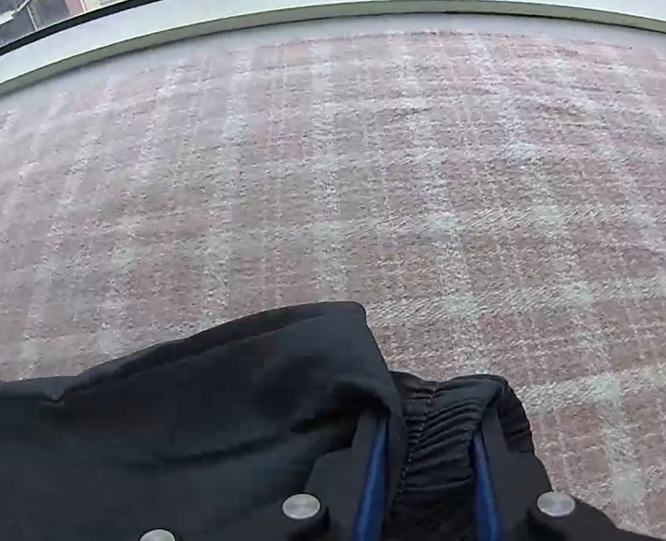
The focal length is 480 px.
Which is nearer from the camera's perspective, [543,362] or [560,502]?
[560,502]

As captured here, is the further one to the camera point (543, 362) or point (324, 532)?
point (543, 362)

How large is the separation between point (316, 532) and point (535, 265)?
17.3cm

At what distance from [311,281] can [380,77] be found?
0.500 feet

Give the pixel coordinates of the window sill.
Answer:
(348,2)

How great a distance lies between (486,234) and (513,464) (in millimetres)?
149

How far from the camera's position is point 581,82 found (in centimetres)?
27.5

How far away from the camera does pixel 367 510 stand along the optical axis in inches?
3.17

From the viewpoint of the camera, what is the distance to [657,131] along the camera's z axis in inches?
9.81

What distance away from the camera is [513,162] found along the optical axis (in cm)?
24.3

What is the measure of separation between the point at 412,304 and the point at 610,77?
0.229 metres

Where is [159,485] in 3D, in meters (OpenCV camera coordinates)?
(-0.069, 0.079, 0.162)

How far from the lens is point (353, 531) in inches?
2.93

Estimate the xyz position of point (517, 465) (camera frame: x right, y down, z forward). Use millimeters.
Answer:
(37, 40, 87)

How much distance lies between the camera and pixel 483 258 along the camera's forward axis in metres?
0.213

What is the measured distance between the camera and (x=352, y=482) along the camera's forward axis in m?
0.088

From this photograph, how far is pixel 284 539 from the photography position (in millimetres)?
70

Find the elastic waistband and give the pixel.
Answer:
(434, 456)

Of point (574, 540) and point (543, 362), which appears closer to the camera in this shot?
point (574, 540)
